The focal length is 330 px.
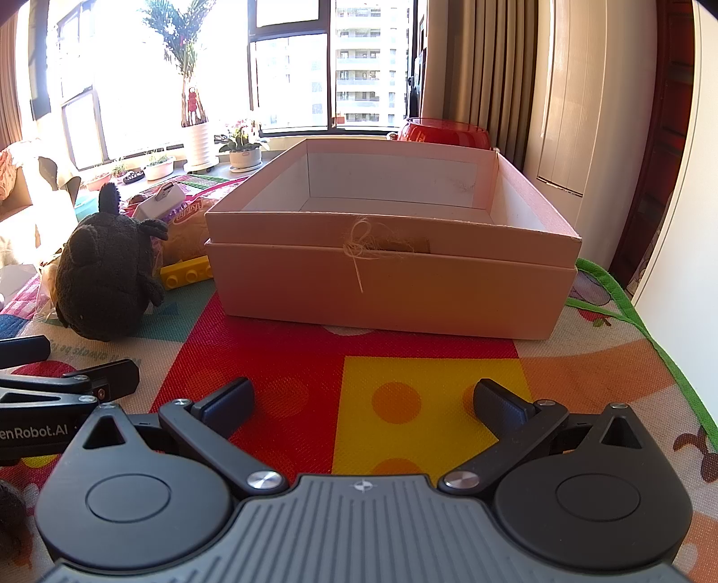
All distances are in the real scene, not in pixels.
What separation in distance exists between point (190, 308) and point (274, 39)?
2935 mm

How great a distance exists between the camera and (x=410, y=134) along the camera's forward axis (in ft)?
2.552

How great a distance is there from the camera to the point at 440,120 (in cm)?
84.4

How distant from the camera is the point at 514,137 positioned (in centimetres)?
82.1

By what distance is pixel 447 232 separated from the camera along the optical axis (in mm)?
149

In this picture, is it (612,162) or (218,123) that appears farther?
(218,123)

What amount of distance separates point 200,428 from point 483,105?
3.404ft

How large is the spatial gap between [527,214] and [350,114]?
274.9cm

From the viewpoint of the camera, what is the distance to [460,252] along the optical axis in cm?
15.4

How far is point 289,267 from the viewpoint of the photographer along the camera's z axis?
0.170 metres

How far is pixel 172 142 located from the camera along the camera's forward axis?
2582 millimetres

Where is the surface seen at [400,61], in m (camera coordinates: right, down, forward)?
(0.278, -1.937, 2.158)

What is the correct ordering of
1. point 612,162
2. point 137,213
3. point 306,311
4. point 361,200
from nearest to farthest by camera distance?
point 306,311 → point 137,213 → point 361,200 → point 612,162

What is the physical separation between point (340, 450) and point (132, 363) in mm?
115

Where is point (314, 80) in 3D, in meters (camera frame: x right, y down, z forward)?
(-0.418, -1.846, 2.308)

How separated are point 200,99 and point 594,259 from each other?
110.93 inches

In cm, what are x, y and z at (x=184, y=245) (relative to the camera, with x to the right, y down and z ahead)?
(-13.2, -4.2, 21.7)

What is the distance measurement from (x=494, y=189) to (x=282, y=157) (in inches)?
7.99

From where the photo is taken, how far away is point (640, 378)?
145mm

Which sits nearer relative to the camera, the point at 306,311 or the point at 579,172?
the point at 306,311

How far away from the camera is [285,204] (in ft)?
0.880

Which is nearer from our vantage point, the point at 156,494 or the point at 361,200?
the point at 156,494

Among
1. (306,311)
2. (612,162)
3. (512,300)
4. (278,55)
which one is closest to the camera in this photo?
(512,300)
